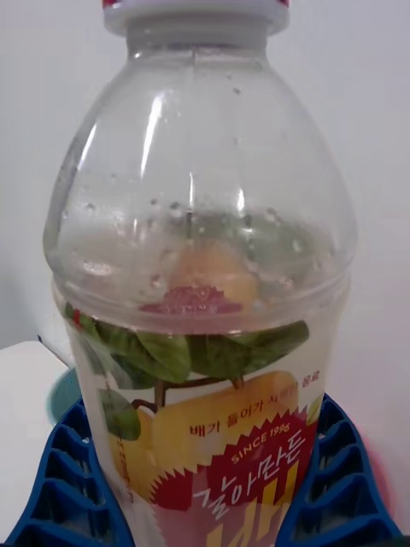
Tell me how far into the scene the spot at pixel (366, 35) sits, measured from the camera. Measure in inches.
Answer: The spot at pixel (366, 35) sits about 9.0 in away.
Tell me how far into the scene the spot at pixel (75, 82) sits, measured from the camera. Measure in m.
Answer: Roughly 0.478 m from the viewpoint.
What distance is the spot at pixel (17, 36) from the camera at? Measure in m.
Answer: The spot at pixel (17, 36) sits about 0.554 m away.
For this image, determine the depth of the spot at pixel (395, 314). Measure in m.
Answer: Estimated at 0.249 m.
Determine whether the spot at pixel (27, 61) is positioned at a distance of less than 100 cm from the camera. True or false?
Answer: true
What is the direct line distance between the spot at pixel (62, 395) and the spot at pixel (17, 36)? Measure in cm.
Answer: Close to 58.5 cm.
